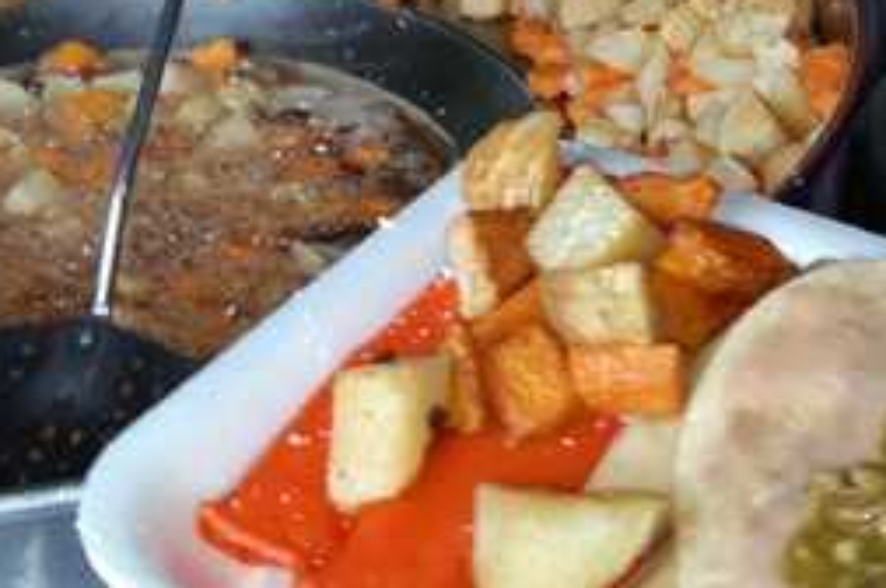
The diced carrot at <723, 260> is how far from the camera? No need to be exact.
57 centimeters
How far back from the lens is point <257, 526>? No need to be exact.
53 centimeters
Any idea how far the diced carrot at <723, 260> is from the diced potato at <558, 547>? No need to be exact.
8 centimeters
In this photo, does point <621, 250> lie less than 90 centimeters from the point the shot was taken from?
yep
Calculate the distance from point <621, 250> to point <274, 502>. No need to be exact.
8 centimeters
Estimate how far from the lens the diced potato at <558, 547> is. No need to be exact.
52 centimeters
